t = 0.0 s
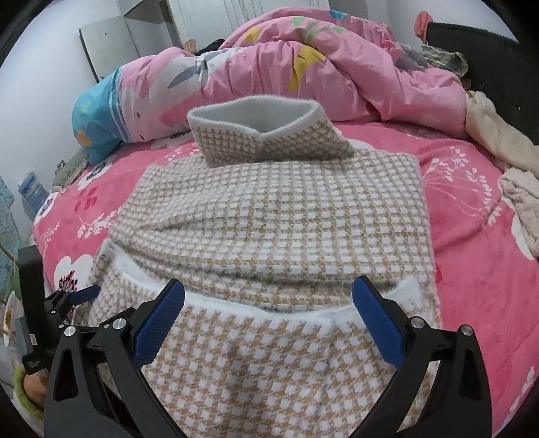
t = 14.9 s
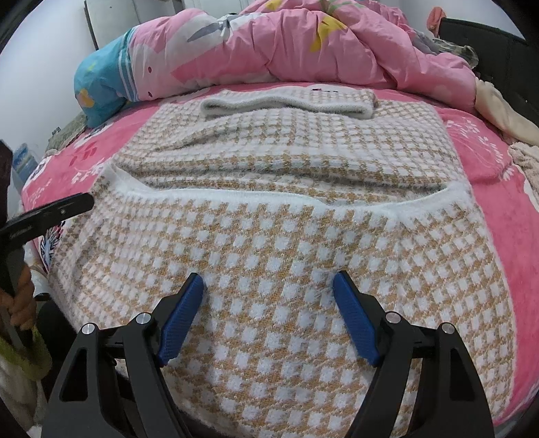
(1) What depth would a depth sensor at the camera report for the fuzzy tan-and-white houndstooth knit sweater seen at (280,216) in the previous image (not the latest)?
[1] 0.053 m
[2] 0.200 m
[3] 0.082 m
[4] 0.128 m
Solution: 2
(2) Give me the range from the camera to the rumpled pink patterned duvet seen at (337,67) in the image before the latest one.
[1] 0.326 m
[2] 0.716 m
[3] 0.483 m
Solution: 1
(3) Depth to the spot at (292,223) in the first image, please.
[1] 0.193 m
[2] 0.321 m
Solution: 1
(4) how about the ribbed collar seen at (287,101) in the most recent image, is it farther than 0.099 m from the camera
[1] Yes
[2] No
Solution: 1
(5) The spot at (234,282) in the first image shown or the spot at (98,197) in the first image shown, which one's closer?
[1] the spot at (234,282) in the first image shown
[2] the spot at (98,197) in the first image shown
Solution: 1
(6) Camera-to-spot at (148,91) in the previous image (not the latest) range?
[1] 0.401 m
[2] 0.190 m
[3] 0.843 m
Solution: 1
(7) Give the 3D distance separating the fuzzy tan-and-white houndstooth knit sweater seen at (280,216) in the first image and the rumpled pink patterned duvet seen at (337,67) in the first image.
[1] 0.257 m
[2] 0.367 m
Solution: 2
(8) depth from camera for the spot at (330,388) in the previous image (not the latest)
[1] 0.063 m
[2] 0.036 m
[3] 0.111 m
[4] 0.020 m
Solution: 3
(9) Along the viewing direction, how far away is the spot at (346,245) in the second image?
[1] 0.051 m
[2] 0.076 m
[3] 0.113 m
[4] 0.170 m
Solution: 3
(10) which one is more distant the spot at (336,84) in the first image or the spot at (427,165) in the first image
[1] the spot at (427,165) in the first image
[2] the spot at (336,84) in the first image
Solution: 2
